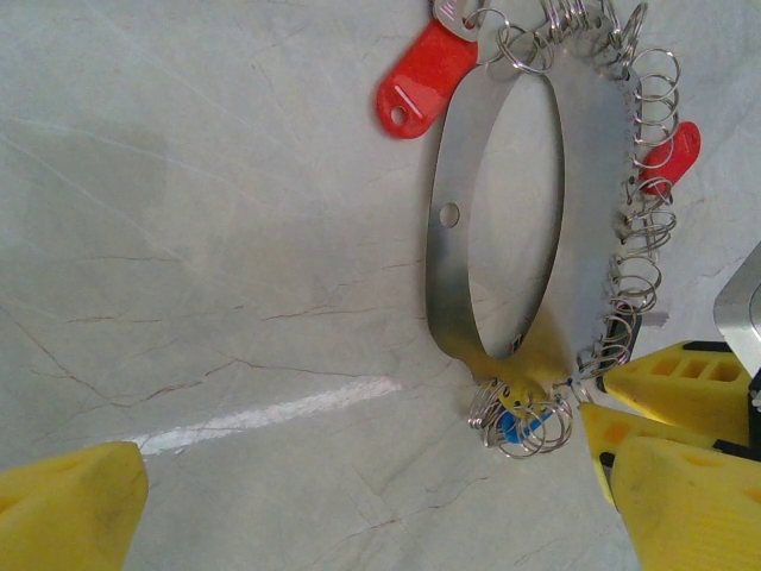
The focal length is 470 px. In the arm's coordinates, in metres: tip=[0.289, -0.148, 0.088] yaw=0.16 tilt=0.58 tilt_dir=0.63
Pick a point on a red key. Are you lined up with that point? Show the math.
Red key: at (416, 89)
Where the gripper would land: (267, 357)
Gap right in the picture ≈ 0.053 m
Gap up in the picture ≈ 0.087 m
Picture right, in the arm's axes = (cos(yaw), sin(yaw)) = (cos(0.16), sin(0.16)) = (0.987, 0.159)
Picture up, in the arm's axes = (-sin(yaw), cos(yaw)) = (-0.159, 0.987)
Move = gap right × picture right + gap up × picture up = 0.053 × (0.987, 0.159) + 0.087 × (-0.159, 0.987) = (0.038, 0.094) m
Goal = tip + move = (0.289, -0.148) + (0.038, 0.094) = (0.327, -0.054) m
Length of the move = √(0.038² + 0.094²) = 0.101 m
Lined up (within 0.02 m)? 0.101 ≥ 0.02, so no
